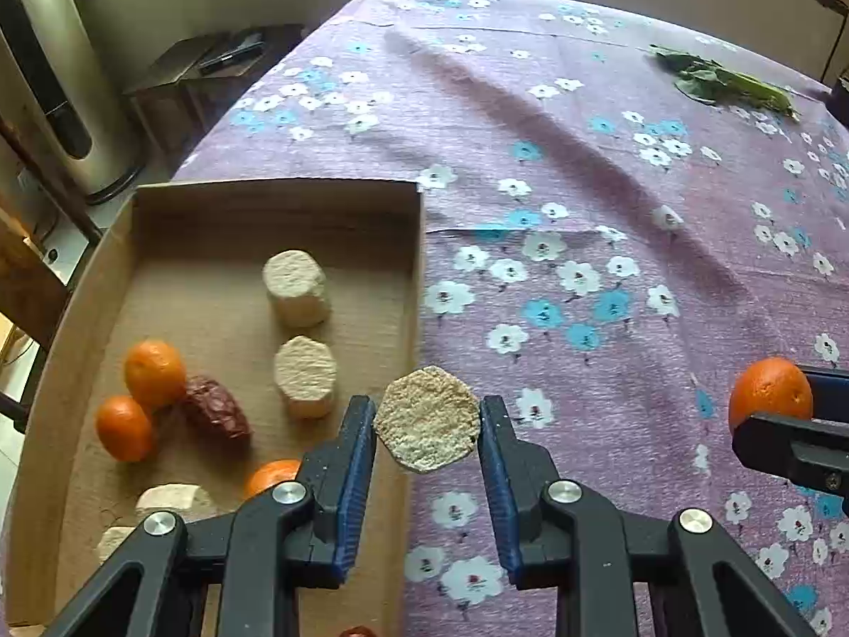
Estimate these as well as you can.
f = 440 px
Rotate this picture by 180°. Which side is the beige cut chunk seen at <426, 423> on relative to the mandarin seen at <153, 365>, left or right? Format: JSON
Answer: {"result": "left"}
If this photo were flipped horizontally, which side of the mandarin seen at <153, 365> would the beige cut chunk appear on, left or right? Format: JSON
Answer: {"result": "left"}
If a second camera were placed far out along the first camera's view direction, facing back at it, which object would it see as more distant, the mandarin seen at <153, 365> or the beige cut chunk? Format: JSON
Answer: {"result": "the beige cut chunk"}
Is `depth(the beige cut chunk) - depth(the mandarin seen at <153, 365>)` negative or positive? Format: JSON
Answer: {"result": "negative"}
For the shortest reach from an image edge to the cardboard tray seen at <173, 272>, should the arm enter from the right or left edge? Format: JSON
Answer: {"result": "left"}
